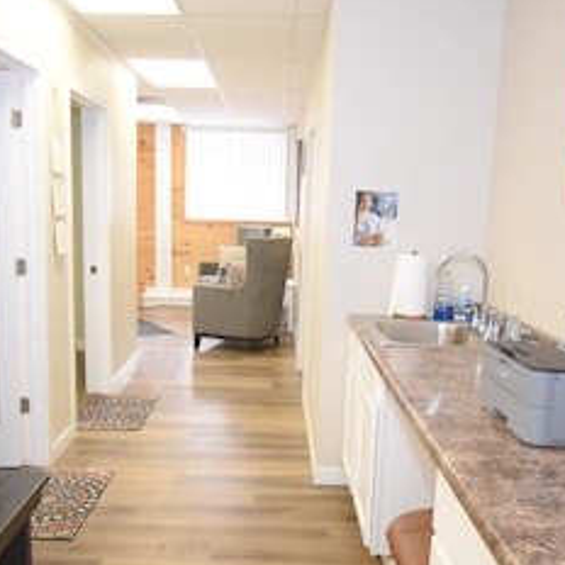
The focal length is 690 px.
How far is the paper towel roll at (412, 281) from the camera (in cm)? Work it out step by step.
Edges: (412, 251), (408, 318)
True size ≈ 30.7 cm
Size in the image = √((412 − 408)² + (318 − 251)²) = 67 px
Depth = focal length × true size / size in the image = 690 × 30.7 / 67 = 316.2 cm
